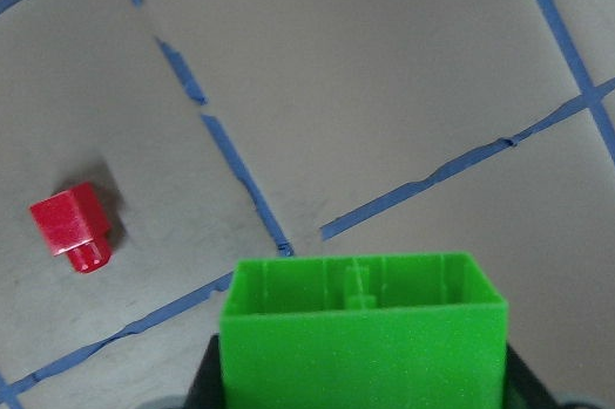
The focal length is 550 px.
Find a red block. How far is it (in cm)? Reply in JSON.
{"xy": [72, 220], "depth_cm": 35.2}
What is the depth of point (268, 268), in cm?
14.2
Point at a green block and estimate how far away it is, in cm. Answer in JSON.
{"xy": [364, 348], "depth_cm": 11.7}
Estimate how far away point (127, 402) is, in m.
0.41
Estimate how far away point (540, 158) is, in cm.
37.9
